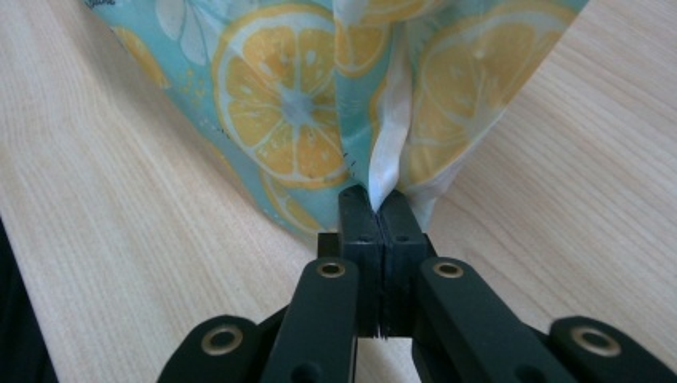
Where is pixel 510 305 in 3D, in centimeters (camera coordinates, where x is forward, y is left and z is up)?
(12.0, -6.0, -4.0)

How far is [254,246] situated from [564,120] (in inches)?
5.67

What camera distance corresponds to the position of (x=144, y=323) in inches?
4.57

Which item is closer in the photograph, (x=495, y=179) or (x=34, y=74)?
(x=495, y=179)

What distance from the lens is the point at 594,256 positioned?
0.127m

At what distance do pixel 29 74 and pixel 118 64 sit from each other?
40 mm

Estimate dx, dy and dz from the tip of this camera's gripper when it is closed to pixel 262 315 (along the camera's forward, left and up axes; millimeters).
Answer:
(5, 34, -36)

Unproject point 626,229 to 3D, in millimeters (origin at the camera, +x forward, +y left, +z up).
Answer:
(132, -110, -15)

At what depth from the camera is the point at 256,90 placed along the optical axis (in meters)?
0.095

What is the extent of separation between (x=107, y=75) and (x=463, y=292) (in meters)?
0.181

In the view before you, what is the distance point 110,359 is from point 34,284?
4.1cm

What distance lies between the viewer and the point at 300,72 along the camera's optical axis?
0.090m

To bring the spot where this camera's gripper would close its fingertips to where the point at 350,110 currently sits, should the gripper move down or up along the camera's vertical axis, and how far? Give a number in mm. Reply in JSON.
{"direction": "up", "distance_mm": 26}

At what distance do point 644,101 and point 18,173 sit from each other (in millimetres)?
273

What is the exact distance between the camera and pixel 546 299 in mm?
120

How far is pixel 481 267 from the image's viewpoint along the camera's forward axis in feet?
0.411

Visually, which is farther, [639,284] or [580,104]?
[580,104]

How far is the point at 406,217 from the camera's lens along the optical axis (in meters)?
0.088

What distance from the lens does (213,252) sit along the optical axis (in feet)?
0.417

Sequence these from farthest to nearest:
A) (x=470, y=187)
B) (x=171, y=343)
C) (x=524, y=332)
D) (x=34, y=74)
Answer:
(x=34, y=74)
(x=470, y=187)
(x=171, y=343)
(x=524, y=332)

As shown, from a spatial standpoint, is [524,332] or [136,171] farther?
[136,171]

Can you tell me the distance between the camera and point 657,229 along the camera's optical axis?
0.132 m

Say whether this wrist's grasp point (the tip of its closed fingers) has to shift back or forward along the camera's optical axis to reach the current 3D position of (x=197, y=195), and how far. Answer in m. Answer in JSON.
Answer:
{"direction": "forward", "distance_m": 0.025}

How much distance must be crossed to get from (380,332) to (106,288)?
9.9cm

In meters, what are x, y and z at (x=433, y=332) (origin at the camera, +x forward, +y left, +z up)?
(0.067, -0.018, -0.027)

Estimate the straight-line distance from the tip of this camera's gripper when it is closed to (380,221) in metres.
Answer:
0.023

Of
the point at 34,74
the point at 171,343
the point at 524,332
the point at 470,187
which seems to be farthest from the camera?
the point at 34,74
